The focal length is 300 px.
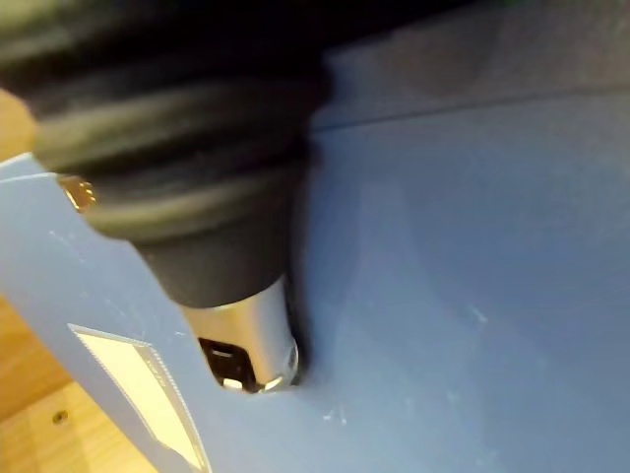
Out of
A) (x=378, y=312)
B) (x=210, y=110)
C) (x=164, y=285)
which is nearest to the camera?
(x=210, y=110)

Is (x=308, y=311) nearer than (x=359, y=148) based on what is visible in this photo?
No

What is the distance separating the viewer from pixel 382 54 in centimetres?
6.0

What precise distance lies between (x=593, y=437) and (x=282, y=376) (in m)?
0.109

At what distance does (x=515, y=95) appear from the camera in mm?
67

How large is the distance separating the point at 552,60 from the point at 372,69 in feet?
0.125

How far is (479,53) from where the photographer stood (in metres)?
0.066

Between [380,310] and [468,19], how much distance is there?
8.5cm

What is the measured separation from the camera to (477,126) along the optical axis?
73mm

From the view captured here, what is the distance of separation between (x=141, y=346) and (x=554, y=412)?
202mm

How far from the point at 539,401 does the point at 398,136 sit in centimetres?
10.3

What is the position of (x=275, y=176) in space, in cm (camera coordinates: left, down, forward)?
(0.8, -1.7, 7.2)

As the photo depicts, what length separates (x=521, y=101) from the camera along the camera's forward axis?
0.222ft

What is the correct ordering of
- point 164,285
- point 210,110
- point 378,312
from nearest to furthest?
point 210,110
point 164,285
point 378,312

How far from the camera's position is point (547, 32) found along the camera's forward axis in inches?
2.37

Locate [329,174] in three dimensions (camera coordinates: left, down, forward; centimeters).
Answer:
(-0.6, -2.0, 8.0)

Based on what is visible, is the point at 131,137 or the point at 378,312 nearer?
the point at 131,137

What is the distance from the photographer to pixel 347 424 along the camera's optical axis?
0.153 m

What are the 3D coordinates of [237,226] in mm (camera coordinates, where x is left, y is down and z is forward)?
(18, -6, 78)

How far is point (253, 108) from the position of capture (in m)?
0.062

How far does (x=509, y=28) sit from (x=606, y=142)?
3.3 cm

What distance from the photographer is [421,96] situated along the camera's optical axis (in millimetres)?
72
